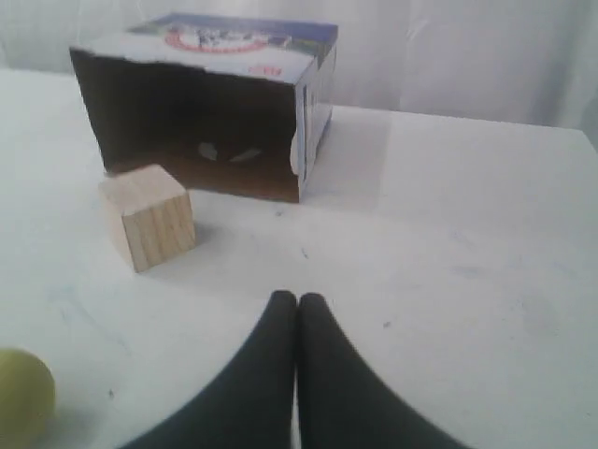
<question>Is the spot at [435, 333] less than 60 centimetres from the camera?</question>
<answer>Yep</answer>
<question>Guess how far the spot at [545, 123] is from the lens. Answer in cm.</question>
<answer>Approximately 72.4 centimetres</answer>
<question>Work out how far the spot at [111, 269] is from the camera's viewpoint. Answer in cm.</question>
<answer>Approximately 41.1 centimetres</answer>
